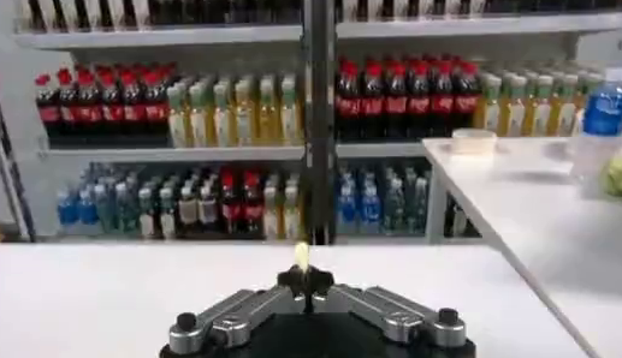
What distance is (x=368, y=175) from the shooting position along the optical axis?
1432 mm

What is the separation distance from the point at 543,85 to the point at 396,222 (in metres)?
0.605

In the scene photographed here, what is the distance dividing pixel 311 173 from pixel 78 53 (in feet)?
3.461

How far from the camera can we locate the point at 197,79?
1.400 meters

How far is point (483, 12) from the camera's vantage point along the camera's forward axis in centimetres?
121.3

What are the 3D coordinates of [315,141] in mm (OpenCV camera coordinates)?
(12, -110, 1178)

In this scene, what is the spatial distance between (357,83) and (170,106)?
0.601 meters

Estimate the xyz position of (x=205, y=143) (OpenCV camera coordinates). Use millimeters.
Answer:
(-348, -115, 1296)

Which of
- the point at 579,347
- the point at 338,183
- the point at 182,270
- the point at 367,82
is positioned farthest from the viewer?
the point at 338,183

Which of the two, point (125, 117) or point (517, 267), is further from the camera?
point (125, 117)

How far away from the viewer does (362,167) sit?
149.1 cm

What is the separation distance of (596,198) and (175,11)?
1181 mm

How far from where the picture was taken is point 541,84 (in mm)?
1229

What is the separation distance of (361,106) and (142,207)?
81.6cm

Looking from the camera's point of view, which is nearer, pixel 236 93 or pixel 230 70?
pixel 236 93

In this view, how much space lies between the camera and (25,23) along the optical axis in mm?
1209

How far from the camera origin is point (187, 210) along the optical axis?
4.423ft

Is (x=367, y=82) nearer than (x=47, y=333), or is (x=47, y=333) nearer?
(x=47, y=333)

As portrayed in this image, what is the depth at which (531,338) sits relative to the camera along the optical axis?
0.380m

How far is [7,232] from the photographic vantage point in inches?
80.72

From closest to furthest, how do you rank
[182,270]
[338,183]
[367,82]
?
[182,270]
[367,82]
[338,183]

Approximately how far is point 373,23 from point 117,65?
950 millimetres

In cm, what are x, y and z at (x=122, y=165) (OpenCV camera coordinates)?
(-74.9, -5.4, 154.6)
